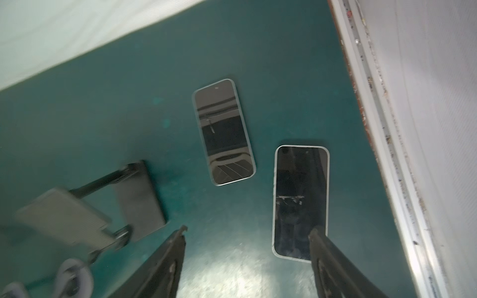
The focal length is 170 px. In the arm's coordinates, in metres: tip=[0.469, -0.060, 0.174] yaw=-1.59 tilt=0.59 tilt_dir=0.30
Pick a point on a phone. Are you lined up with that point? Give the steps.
Phone: at (301, 201)
Going straight down, the gripper lands at: (267, 190)
Offset right in the picture ≈ 0.046 m
Offset up in the picture ≈ -0.013 m
Picture right, in the arm's axes = (cos(yaw), sin(yaw)) = (cos(-1.59), sin(-1.59)) = (-0.019, -1.000)
Picture up, in the arm's axes = (-sin(yaw), cos(yaw)) = (1.000, -0.019)
Move = offset right · picture right + offset up · picture up = 0.046 · (-0.019, -1.000) + (-0.013) · (1.000, -0.019) = (-0.014, -0.046) m
Goal = tip + move = (0.469, -0.060) + (-0.014, -0.046) = (0.455, -0.106) m
Distance to move = √((-0.014)² + (-0.046)²) = 0.048 m
Lined up (within 0.02 m)? 0.048 ≥ 0.02, so no
